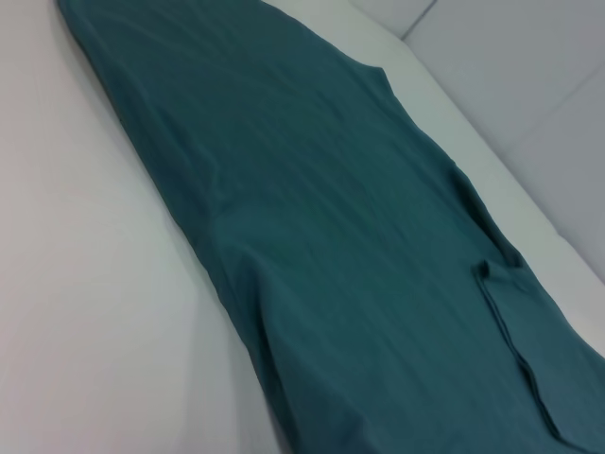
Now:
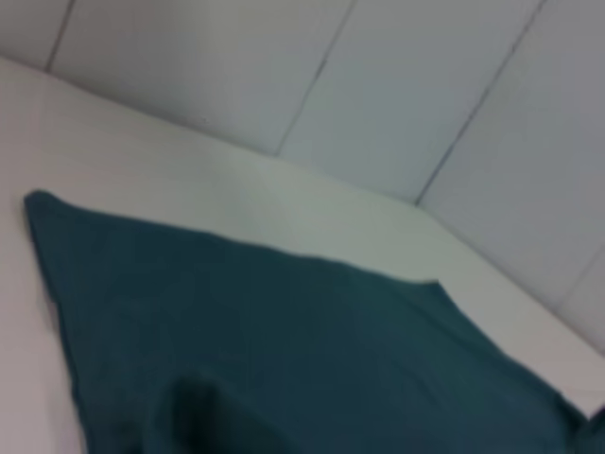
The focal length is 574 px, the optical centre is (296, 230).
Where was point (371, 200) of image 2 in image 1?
[361, 21]
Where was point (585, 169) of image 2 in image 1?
[565, 26]
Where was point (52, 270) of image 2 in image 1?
out of view
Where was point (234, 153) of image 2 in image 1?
out of view
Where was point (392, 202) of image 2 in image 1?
[380, 29]
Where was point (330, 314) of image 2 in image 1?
[313, 81]
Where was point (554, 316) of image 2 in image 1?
[499, 157]
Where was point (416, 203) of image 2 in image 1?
[402, 38]
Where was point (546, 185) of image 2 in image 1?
[526, 36]
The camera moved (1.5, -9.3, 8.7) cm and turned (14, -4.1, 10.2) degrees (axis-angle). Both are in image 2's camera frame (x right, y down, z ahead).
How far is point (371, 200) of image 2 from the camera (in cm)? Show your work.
Match in image 1: (361, 21)
Lens distortion: small
Corrected for the turn = (361, 21) rotated by (-14, 4.1, -10.2) degrees = (374, 157)
Disparity in y = 157 − 200 = -43 px
Pixels from centre = 157 − 230 = -73 px
Depth = (focal length × move down − pixels from centre × move ahead) / disparity = (574 × (-9.3) − (-73) × 8.7) / (-43) = (-5338.2 − (-635.1)) / (-43) = -4703.1 / (-43) = 109.4 cm
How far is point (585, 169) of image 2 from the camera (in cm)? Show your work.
Match in image 1: (565, 26)
Lens distortion: small
Corrected for the turn = (565, 26) rotated by (-14, 4.1, -10.2) degrees = (570, 124)
Disparity in y = 124 − 169 = -45 px
Pixels from centre = 124 − 230 = -106 px
Depth = (focal length × move down − pixels from centre × move ahead) / disparity = (574 × (-9.3) − (-106) × 8.7) / (-45) = (-5338.2 − (-922.2)) / (-45) = -4416 / (-45) = 98.1 cm
